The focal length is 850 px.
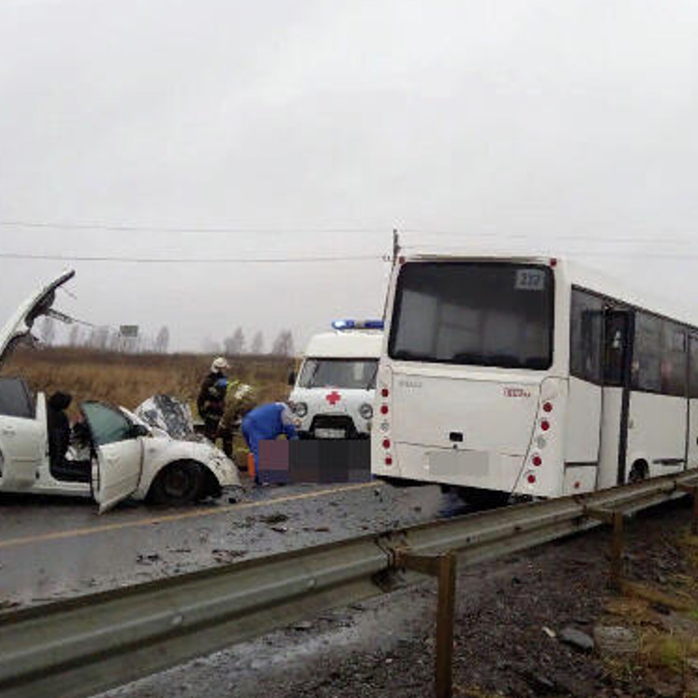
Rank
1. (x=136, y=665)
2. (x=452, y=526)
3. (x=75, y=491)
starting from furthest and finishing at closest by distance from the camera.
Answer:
(x=75, y=491) > (x=452, y=526) > (x=136, y=665)

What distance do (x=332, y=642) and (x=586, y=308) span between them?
17.0ft

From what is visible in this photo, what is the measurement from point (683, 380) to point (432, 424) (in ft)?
17.1

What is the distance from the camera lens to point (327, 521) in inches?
383

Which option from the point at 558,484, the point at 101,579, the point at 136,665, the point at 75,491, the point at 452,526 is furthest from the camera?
the point at 75,491

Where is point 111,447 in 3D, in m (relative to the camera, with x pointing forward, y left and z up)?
(9.03, 2.52, -1.04)

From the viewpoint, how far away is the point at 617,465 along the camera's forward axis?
9924 mm

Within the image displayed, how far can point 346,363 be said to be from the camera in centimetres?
1546

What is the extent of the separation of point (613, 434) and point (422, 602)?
455 cm

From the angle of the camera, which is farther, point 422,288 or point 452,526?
point 422,288

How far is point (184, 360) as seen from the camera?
4579cm

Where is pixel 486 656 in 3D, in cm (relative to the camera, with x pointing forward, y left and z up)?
(482, -78, -174)

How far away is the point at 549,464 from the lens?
329 inches

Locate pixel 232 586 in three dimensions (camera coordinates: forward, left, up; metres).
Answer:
(3.22, 0.44, -0.89)

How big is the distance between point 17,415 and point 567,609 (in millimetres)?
6377

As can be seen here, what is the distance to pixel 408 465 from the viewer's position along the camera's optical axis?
904 centimetres

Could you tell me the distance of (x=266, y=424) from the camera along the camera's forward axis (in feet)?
41.1

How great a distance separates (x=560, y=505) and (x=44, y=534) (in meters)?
4.95

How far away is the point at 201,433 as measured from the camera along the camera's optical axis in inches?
580

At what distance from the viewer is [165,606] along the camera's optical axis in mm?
2924

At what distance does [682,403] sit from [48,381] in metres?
19.3

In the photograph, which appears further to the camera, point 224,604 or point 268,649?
point 268,649

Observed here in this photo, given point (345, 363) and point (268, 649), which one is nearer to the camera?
point (268, 649)
